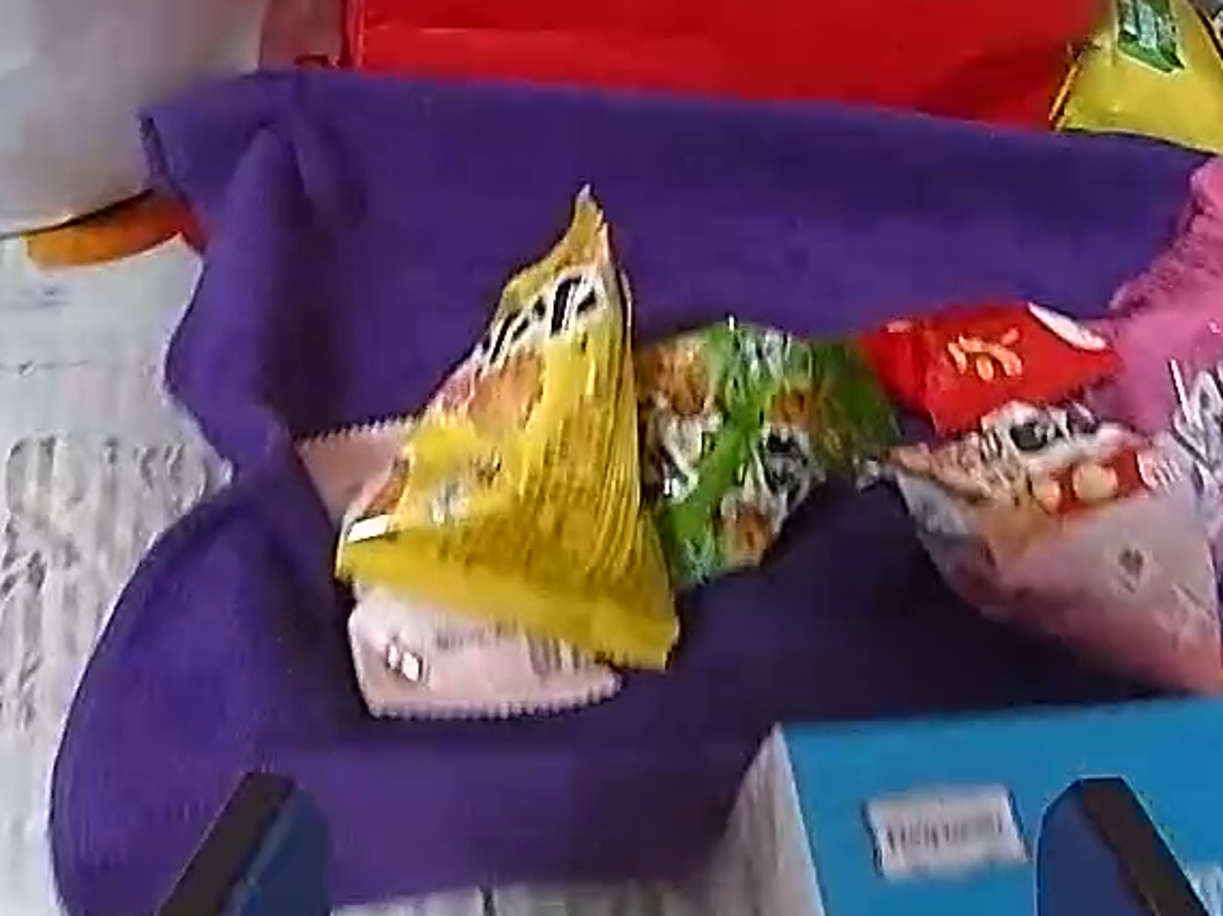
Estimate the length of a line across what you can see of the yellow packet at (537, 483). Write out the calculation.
Real span: about 7.6 cm
Edges: (496, 622), (611, 242)
Apparent span = sqrt((611 - 496)^2 + (622 - 242)^2) = 397 px
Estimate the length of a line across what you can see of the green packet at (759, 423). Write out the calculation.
Real span: about 4.4 cm
Edges: (728, 320), (789, 519)
Apparent span = sqrt((789 - 728)^2 + (519 - 320)^2) = 208 px
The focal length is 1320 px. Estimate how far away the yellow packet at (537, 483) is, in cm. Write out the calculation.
Distance from the camera = focal length * real span / apparent span = 1320 * 7.6 / 397 = 25.3 cm
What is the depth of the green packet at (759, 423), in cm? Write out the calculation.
Distance from the camera = focal length * real span / apparent span = 1320 * 4.4 / 208 = 27.9 cm
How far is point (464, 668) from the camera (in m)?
0.255
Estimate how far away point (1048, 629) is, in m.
0.269
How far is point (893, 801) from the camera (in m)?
0.209
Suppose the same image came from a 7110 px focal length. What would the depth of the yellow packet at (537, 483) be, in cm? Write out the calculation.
Distance from the camera = focal length * real span / apparent span = 7110 * 7.6 / 397 = 136.1 cm
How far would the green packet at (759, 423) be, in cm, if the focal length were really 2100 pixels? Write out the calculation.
Distance from the camera = focal length * real span / apparent span = 2100 * 4.4 / 208 = 44.4 cm
